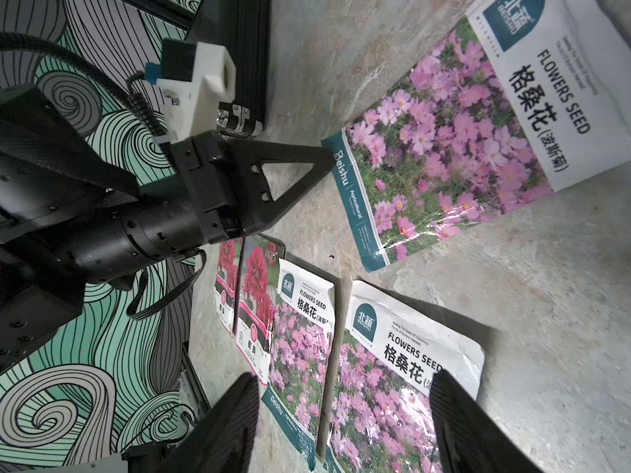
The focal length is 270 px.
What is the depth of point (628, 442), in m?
0.109
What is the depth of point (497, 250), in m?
0.148
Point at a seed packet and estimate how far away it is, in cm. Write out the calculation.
Location: (305, 319)
Edges: (288, 439), (309, 272)
Size in the image = sqrt((309 - 288)^2 + (439 - 272)^2) = 168 px
Actual size ≈ 17.1 cm
Depth = focal length * actual size / size in the image = 270 * 17.1 / 168 = 27.5 cm
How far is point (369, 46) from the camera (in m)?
0.228
